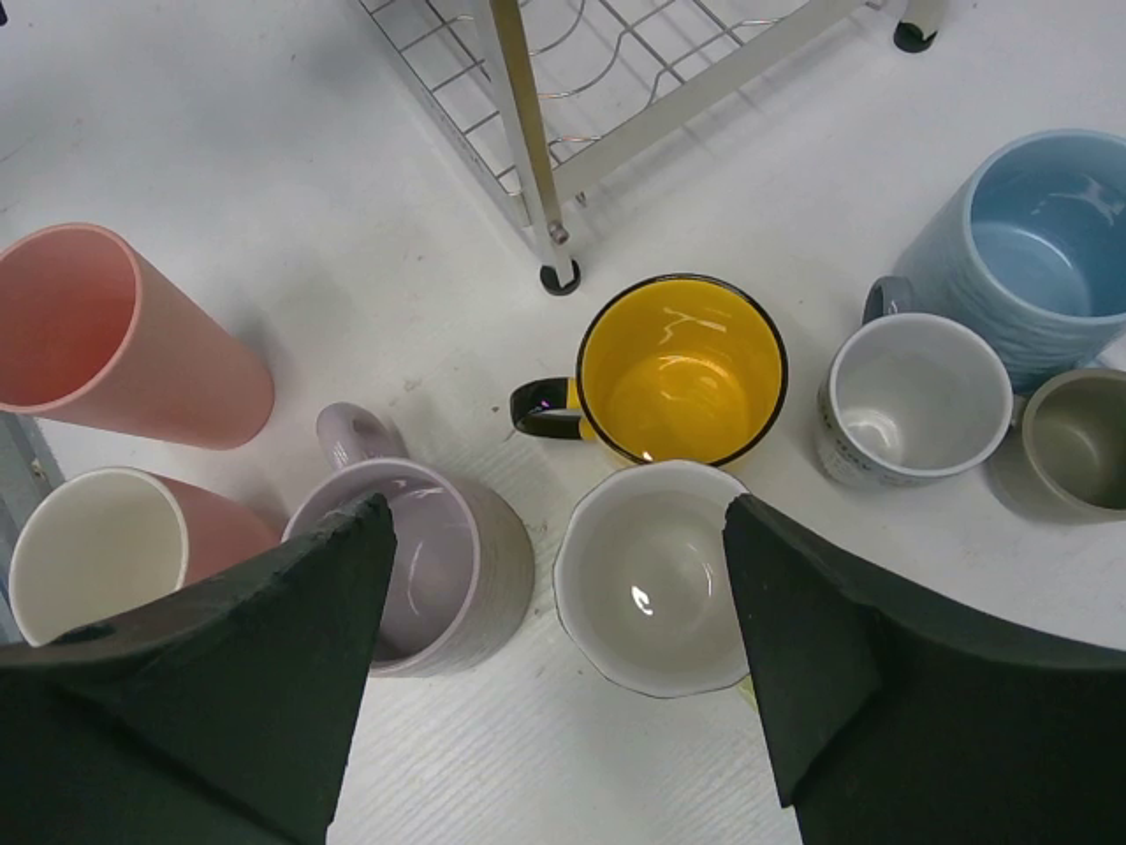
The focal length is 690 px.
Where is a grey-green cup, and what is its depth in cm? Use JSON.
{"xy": [1074, 449], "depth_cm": 33.0}
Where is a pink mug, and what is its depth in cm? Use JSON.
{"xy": [99, 379], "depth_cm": 27.8}
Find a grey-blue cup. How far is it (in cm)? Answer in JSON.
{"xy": [1023, 256], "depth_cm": 35.6}
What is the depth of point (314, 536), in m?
0.114
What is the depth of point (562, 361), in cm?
38.7
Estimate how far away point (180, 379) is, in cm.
31.7
